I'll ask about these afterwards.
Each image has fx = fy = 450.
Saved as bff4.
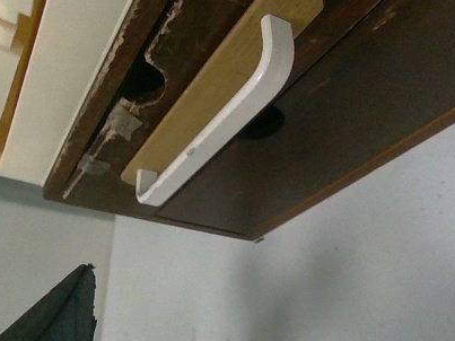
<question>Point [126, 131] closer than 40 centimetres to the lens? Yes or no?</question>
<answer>yes</answer>
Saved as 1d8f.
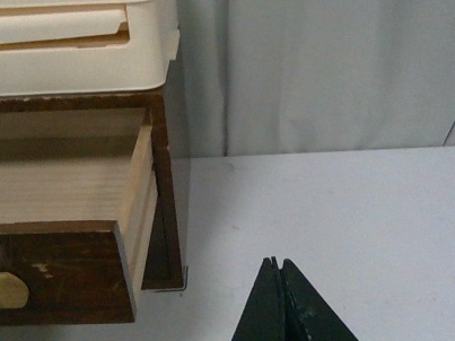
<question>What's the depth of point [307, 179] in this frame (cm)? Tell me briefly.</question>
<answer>65.5 centimetres or so.</answer>
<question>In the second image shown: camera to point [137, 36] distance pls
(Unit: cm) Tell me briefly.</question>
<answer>I'd estimate 33.6 centimetres.</answer>
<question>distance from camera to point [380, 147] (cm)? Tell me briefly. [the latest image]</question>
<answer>Roughly 67.7 centimetres from the viewpoint.</answer>
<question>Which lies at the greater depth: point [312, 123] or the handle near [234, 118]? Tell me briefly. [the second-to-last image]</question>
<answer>Point [312, 123].</answer>
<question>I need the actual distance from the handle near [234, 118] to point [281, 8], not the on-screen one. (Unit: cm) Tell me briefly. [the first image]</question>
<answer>They're about 5.5 centimetres apart.</answer>
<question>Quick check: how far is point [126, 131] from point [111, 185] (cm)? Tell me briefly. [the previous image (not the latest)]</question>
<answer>Looks like 8.3 centimetres.</answer>
